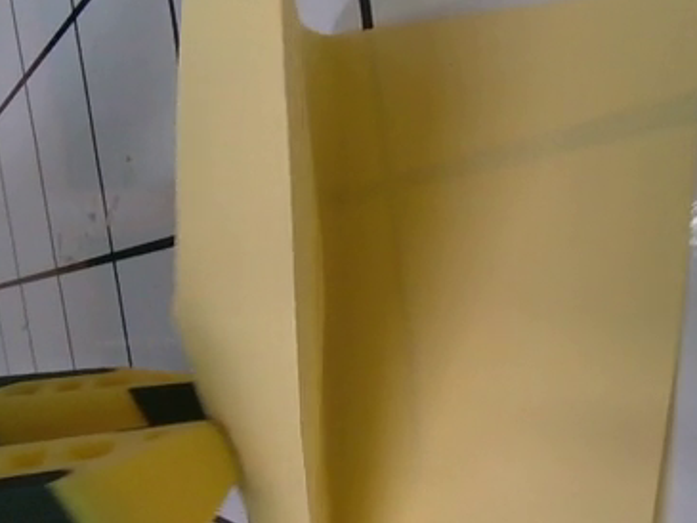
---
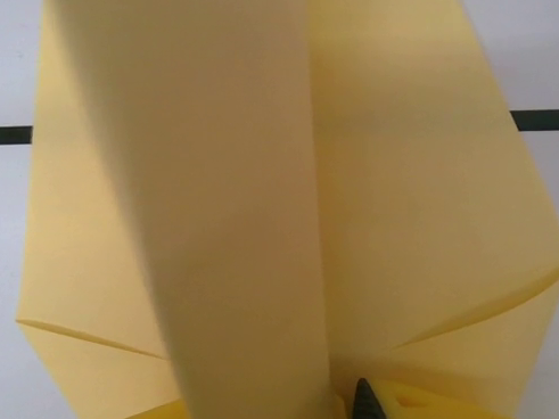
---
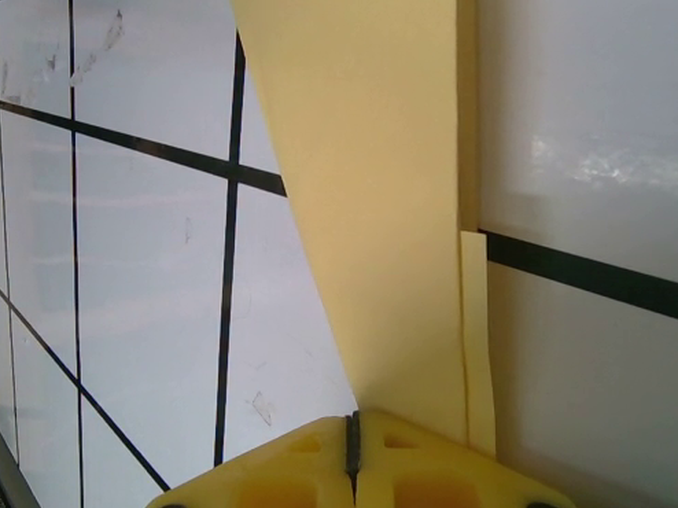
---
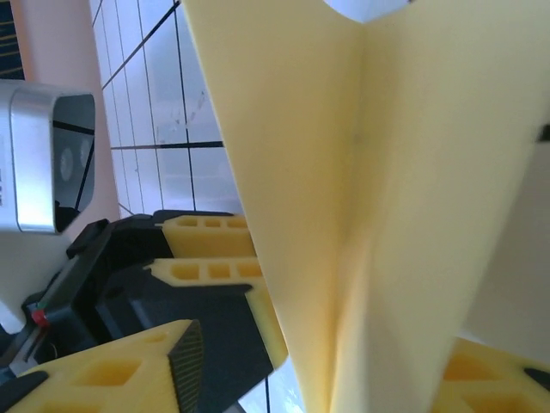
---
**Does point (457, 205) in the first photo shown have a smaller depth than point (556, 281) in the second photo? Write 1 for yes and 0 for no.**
0

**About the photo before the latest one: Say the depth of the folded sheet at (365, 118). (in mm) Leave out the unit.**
81

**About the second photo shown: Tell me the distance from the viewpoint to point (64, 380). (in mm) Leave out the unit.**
100

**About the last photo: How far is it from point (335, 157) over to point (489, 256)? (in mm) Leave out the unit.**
57

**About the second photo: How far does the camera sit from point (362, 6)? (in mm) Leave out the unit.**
87

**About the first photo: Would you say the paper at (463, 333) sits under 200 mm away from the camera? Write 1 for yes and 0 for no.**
1

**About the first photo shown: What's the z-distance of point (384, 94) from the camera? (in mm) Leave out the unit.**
160

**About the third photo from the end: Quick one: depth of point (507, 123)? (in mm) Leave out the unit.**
85

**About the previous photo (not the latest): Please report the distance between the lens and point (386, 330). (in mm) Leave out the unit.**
86

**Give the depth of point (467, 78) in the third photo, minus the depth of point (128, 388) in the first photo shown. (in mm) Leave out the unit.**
-130

